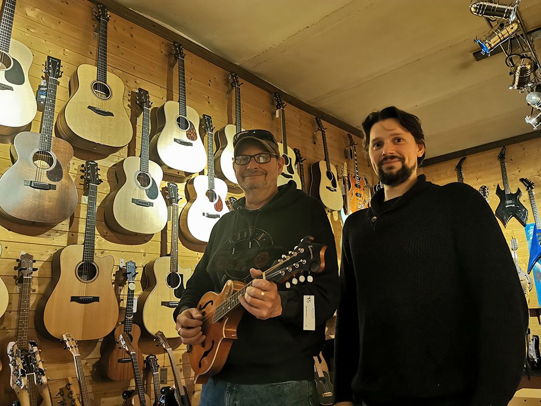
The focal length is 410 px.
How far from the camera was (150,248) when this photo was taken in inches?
114

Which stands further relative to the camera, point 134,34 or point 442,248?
point 134,34

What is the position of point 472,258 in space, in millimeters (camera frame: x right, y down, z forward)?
(609, 167, 1224)

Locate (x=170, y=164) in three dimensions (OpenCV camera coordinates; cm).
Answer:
(-73, -28, 297)

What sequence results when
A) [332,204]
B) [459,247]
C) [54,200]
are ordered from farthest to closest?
1. [332,204]
2. [54,200]
3. [459,247]

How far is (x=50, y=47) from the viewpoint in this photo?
8.71 feet

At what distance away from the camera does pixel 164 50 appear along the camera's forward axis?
342cm

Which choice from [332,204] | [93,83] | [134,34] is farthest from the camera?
[332,204]

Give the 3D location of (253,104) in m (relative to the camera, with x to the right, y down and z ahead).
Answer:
(-0.17, -1.02, 4.20)

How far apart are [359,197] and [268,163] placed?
3.78 m

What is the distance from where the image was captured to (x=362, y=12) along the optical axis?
339 centimetres

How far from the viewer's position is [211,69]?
382 cm

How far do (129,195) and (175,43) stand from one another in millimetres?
1532

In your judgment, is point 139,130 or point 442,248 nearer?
point 442,248

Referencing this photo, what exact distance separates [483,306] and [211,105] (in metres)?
3.02

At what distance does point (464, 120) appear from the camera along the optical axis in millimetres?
5516

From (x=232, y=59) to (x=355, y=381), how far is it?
3334 millimetres

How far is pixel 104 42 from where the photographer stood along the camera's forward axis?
2.88m

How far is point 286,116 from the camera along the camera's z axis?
4.64m

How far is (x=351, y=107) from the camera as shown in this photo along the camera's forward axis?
5125 mm

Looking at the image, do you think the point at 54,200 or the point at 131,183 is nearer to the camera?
the point at 54,200

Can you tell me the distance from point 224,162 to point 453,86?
2.93m

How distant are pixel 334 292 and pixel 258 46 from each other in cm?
299
